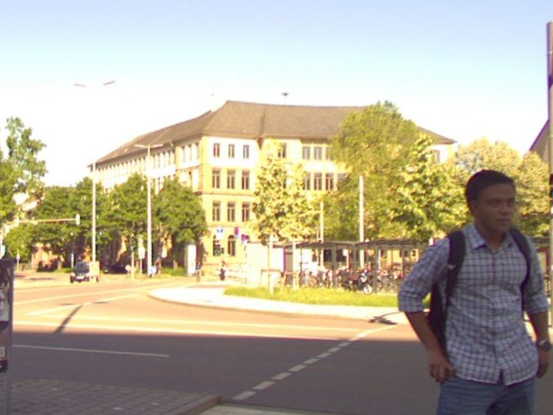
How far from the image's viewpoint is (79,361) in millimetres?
10748

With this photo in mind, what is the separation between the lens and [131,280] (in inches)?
2555

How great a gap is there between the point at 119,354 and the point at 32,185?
218ft

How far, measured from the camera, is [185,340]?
44.0ft

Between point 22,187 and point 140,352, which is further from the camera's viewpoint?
point 22,187

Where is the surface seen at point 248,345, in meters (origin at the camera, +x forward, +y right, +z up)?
(13.12, -0.46, -2.07)

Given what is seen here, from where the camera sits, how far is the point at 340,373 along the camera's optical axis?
10343 mm

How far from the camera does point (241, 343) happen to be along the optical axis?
13.4m

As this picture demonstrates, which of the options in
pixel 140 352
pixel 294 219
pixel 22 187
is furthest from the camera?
pixel 22 187

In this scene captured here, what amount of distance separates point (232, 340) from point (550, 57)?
9.75 m

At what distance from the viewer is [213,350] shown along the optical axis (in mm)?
12313

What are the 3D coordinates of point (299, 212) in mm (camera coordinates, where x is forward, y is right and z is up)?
(33775, 758, -231)

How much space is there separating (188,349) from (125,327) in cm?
353

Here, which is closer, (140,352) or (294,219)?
(140,352)

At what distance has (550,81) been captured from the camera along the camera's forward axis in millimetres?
19176

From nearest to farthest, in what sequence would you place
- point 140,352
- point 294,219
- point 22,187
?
point 140,352, point 294,219, point 22,187

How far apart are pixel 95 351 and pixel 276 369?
9.41ft

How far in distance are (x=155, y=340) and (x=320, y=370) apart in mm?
3751

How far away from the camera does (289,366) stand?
35.6ft

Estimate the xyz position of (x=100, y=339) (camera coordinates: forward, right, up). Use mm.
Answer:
(13315, -2829, -2094)

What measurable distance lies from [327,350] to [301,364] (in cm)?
176

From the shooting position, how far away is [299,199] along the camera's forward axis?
33.8 metres
